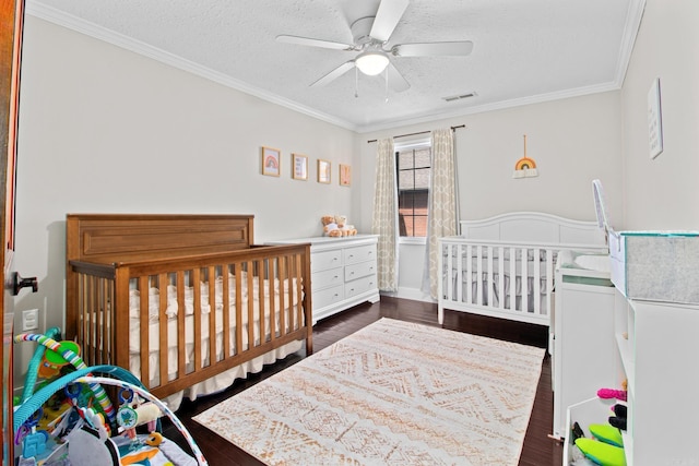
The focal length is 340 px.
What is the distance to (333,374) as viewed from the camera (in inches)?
90.3

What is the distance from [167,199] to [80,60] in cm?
102

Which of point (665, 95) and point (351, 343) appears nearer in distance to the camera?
point (665, 95)

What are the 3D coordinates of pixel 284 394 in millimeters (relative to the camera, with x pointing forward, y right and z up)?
(2049, -391, -973)

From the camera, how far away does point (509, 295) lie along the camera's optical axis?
3.08 meters

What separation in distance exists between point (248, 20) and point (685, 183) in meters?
2.47

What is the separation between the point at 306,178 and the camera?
3.98 m

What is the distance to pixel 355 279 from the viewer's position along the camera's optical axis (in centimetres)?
396

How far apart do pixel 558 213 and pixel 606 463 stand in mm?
2794

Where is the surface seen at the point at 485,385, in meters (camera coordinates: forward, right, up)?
(2.15, 0.86, -0.97)

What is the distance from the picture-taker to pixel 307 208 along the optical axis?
13.2ft

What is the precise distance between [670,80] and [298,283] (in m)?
2.42

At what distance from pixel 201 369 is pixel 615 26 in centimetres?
342

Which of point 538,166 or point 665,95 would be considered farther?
point 538,166

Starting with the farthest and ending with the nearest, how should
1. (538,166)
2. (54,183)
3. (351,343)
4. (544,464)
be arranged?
(538,166) → (351,343) → (54,183) → (544,464)

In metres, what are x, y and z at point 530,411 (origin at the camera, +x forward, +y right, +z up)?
(1.87, 0.99, -0.99)

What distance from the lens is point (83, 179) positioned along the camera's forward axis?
7.32 feet

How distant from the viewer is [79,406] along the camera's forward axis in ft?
4.96

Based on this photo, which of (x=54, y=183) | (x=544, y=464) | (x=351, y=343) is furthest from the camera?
(x=351, y=343)

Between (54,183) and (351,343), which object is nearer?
(54,183)

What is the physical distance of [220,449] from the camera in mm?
1592

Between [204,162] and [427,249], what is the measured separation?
108 inches

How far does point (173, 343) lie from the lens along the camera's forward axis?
1877 millimetres
